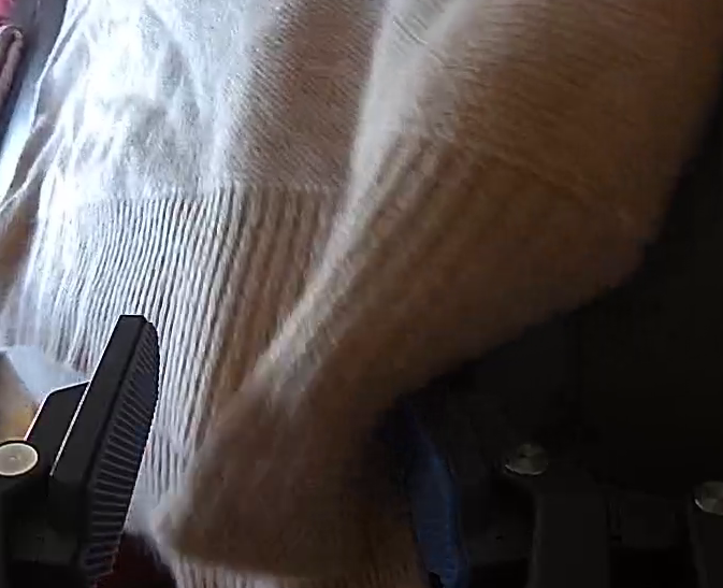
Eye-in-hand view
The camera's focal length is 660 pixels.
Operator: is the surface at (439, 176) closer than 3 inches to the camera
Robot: Nope
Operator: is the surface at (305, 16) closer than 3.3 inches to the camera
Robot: Nope
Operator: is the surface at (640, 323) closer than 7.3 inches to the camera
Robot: Yep
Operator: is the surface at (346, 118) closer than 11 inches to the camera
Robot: Yep
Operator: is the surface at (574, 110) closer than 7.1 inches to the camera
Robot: Yep
